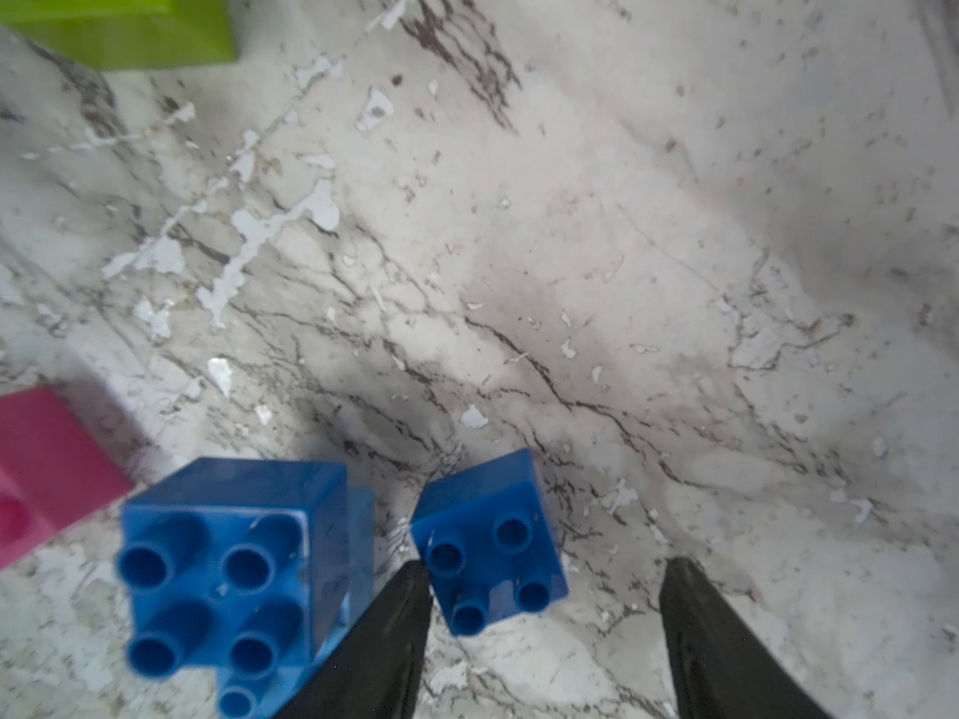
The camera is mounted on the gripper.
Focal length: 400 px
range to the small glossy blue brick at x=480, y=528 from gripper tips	1.9 centimeters
